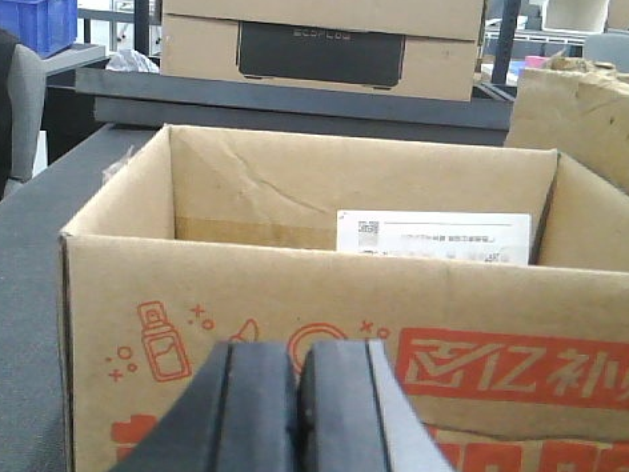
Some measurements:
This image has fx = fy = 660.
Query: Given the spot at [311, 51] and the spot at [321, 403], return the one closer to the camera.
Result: spot at [321, 403]
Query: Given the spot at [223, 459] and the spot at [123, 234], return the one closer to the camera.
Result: spot at [223, 459]
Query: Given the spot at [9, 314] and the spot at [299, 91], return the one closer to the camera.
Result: spot at [9, 314]
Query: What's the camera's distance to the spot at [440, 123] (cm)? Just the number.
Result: 98.0
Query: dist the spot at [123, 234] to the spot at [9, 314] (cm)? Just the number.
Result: 23.3
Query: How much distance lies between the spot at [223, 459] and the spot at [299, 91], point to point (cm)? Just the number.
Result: 89.9
